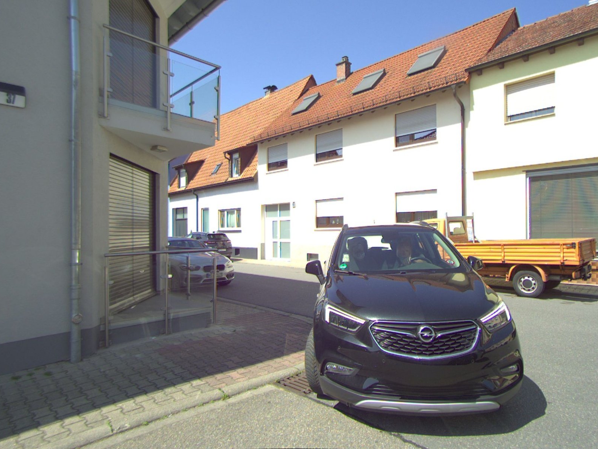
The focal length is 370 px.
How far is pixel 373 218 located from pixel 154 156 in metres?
10.1

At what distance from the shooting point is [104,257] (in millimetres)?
5289

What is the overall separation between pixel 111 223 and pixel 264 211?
1546 cm

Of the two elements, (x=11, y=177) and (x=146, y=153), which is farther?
(x=146, y=153)

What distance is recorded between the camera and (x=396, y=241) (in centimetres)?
472

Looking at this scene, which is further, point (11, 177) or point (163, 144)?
point (163, 144)

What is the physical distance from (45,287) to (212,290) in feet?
18.2

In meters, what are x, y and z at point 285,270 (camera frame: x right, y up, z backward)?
(-0.51, -1.65, -13.76)

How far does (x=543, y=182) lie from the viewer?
11.1 m

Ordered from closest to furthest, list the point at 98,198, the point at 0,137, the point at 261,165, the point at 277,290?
the point at 0,137, the point at 98,198, the point at 277,290, the point at 261,165

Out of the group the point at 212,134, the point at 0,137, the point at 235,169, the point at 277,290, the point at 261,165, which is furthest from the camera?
the point at 235,169

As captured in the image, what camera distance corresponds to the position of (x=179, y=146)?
6.13 m

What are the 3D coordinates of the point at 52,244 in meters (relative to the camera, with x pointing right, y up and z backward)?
(-2.89, -0.22, -4.30)

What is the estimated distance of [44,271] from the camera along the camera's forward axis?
424 centimetres

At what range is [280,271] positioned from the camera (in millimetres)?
13328

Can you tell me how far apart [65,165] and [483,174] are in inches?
464

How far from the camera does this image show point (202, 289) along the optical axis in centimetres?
991

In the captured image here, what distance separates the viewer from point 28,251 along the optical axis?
4137mm

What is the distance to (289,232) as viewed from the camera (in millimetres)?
18751

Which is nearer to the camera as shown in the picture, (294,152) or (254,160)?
(294,152)

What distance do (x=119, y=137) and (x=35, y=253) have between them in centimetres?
206

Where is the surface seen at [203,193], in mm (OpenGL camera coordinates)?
(-6449, 2004, -24842)

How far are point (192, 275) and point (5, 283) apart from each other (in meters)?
5.82
